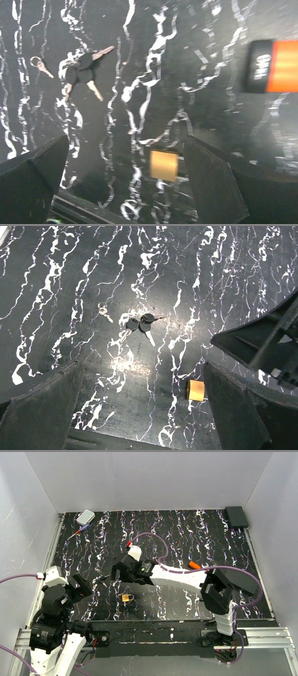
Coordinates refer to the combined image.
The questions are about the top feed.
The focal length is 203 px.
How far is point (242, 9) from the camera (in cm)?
18.7
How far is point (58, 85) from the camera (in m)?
0.302
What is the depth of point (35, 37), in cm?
30.2
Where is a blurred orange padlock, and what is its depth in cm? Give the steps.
Location: (284, 65)
Opposite edges: (283, 40), (283, 92)
Size in the image = 92 - 40 = 52 px
Physical size: about 4.3 cm
Distance from the camera = focal length * physical size / size in the image = 203 * 4.3 / 52 = 16.8 cm
